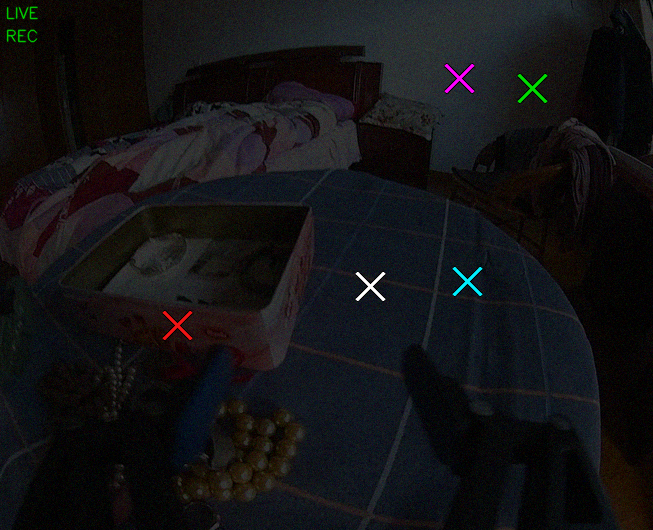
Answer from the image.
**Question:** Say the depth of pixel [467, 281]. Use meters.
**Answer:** Estimated at 0.24 meters.

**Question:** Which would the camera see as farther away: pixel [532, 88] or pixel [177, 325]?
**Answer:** The more distant is pixel [532, 88].

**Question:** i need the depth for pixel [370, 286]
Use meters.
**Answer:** The camera is 0.24 meters from pixel [370, 286].

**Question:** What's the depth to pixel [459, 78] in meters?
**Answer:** About 1.73 meters from the camera.

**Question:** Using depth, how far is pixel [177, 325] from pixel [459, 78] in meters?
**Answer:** Estimated: 2.39 meters.

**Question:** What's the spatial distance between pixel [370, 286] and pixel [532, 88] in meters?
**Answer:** It comes to 2.41 meters.

